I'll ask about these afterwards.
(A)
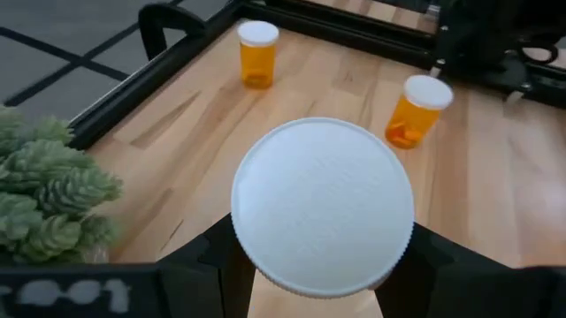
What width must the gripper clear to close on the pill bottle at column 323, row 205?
4 centimeters
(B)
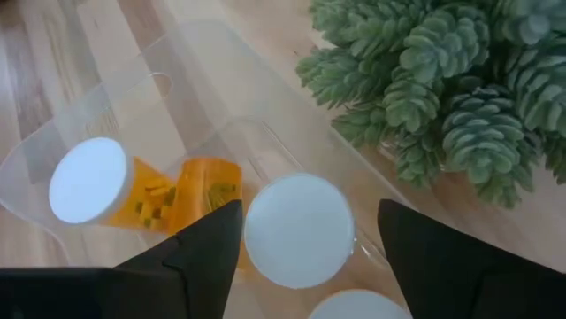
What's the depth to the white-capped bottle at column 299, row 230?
11 centimeters
